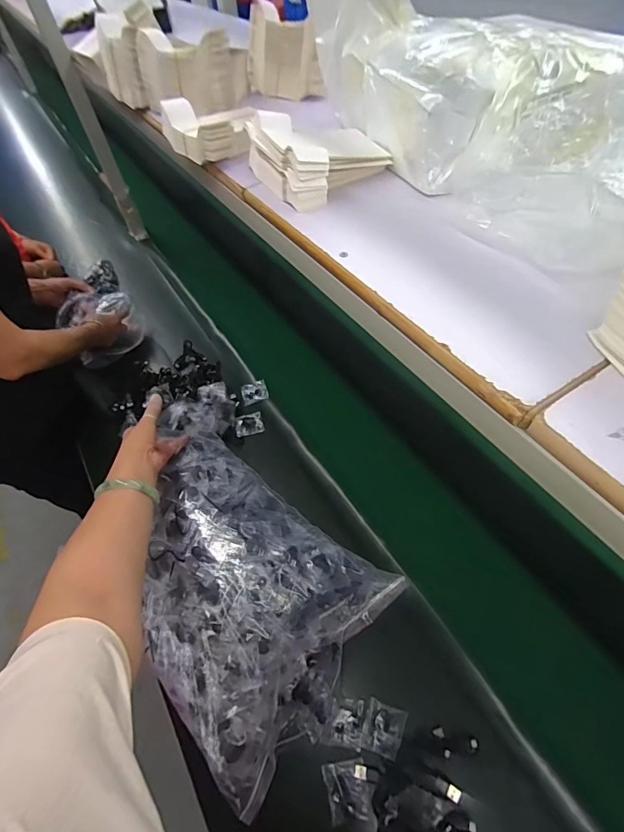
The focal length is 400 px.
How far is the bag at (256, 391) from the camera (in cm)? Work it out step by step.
Edge pixels: (241, 397), (267, 388)
Actual size ≈ 6.0 cm
Apparent size = √((267 - 241)² + (397 - 388)²) = 28 px
Distance = focal length × actual size / apparent size = 400 × 6.0 / 28 = 85.7 cm
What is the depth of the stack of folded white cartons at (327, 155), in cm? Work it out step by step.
Edge pixels: (246, 130), (391, 162)
Actual size ≈ 16.9 cm
Apparent size = √((391 - 246)² + (162 - 130)²) = 148 px
Distance = focal length × actual size / apparent size = 400 × 16.9 / 148 = 45.7 cm
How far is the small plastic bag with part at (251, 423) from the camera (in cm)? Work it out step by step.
Edge pixels: (234, 428), (263, 422)
Actual size ≈ 6.0 cm
Apparent size = √((263 - 234)² + (428 - 422)²) = 30 px
Distance = focal length × actual size / apparent size = 400 × 6.0 / 30 = 80.0 cm
